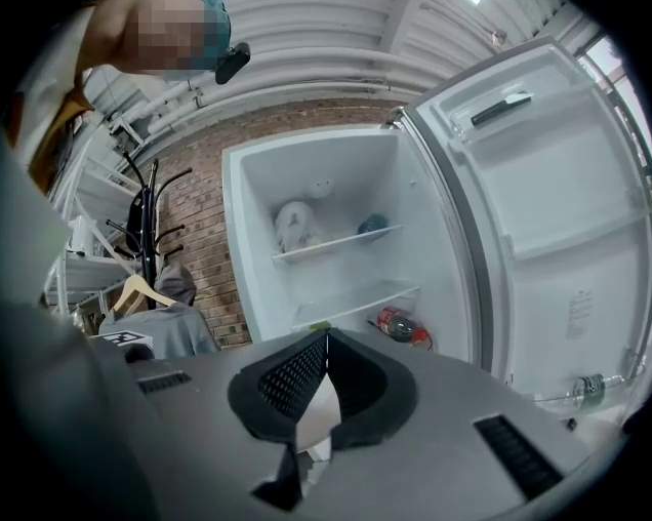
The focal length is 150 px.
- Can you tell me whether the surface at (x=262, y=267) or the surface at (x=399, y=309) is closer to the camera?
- Going with the surface at (x=262, y=267).
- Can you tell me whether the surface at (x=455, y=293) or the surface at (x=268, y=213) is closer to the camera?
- Going with the surface at (x=455, y=293).
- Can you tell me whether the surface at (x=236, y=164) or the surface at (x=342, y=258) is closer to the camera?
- Going with the surface at (x=236, y=164).
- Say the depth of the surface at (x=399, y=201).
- Estimated at 41.9 centimeters.
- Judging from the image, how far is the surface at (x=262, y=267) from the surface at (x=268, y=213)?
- roughly 22.2 centimeters
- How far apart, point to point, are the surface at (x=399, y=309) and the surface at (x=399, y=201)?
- About 34.5 centimeters.
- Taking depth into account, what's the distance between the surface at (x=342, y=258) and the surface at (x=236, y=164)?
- roughly 53.5 centimeters
